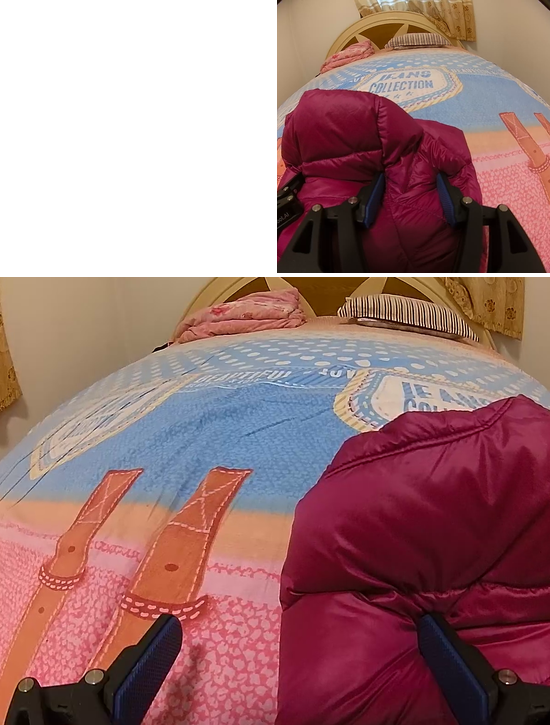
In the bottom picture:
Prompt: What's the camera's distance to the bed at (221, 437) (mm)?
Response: 285

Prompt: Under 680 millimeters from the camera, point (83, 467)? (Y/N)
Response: Y

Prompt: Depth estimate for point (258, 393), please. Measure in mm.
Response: 372

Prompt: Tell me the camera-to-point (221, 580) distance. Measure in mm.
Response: 155

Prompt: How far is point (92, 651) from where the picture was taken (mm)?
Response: 122

